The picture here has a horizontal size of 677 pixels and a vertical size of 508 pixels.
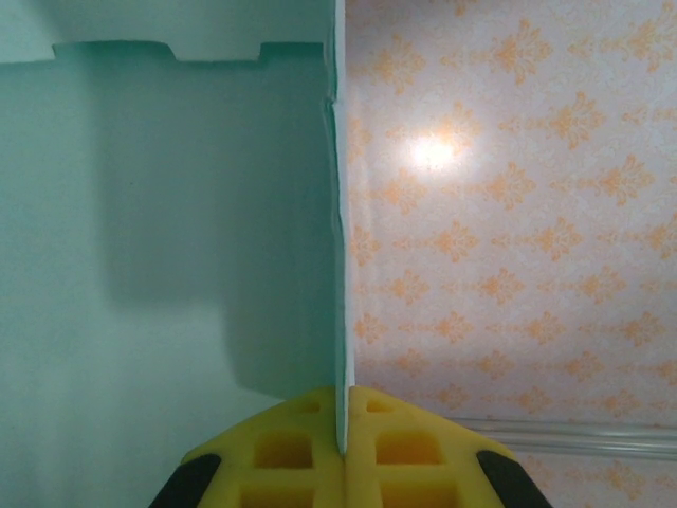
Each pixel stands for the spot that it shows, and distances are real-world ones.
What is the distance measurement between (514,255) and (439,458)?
0.499 metres

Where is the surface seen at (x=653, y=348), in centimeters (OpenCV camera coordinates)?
(42.7, 13.5, 56.3)

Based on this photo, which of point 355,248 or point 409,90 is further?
point 355,248

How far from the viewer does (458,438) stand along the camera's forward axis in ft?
0.224

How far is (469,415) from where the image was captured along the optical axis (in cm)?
68.4

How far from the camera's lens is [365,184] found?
19.89 inches

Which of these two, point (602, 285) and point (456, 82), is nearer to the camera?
point (456, 82)

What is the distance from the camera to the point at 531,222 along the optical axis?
0.500 meters

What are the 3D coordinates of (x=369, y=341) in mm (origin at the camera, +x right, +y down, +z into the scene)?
(41, 139, 633)

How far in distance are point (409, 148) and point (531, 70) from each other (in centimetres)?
14.5

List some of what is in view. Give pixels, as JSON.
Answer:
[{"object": "paper box", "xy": [160, 265]}]

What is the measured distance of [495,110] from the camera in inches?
17.41

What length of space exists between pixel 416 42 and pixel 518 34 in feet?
0.327

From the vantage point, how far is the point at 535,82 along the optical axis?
423mm

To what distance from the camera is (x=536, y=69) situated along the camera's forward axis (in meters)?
0.416

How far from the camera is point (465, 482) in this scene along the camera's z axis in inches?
2.21

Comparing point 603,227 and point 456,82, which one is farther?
point 603,227

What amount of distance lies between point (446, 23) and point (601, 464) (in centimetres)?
65.2
